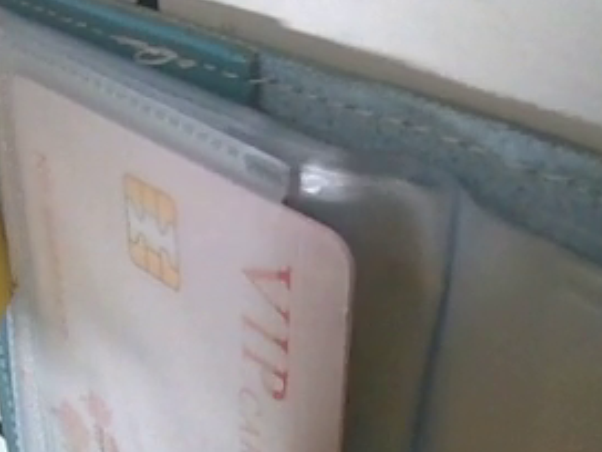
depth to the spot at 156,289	4.0 inches
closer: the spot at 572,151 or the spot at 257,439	the spot at 572,151
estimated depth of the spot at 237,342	3.6 inches
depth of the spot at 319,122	3.2 inches
